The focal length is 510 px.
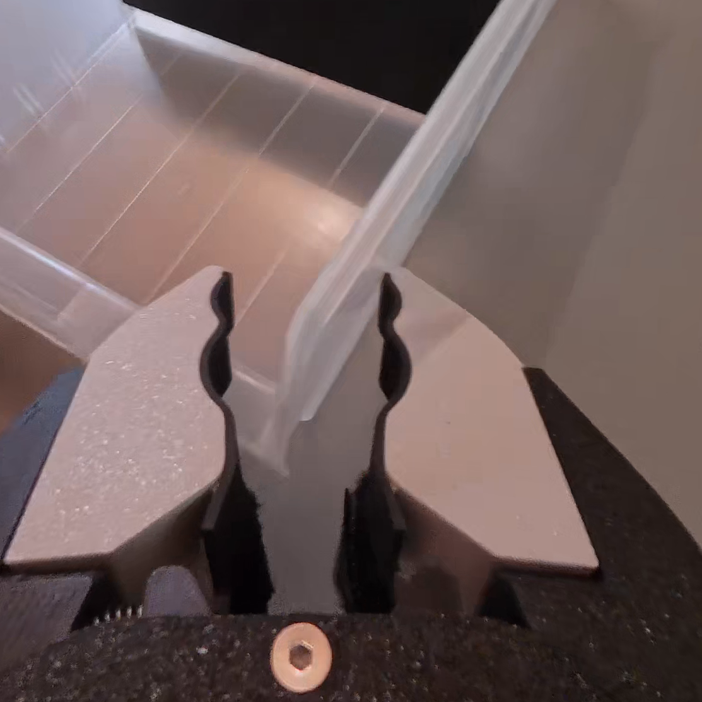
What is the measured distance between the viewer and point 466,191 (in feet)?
0.652

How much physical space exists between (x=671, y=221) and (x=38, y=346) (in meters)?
0.237

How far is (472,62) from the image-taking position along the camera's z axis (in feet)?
0.373

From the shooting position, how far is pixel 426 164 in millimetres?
111

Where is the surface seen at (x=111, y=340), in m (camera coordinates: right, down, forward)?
(-0.047, -0.002, 0.096)

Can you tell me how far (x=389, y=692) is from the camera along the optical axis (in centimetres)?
5.1

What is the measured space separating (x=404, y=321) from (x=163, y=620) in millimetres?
70

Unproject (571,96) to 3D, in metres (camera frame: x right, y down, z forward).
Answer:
(0.093, -0.109, 0.214)

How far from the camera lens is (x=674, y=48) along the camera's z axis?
222mm

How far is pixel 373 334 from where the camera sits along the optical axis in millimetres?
178

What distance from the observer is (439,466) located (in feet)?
0.255

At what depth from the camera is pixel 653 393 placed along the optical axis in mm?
171

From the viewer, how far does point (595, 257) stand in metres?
0.188

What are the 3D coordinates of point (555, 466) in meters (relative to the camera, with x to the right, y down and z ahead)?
(0.030, 0.016, 0.080)
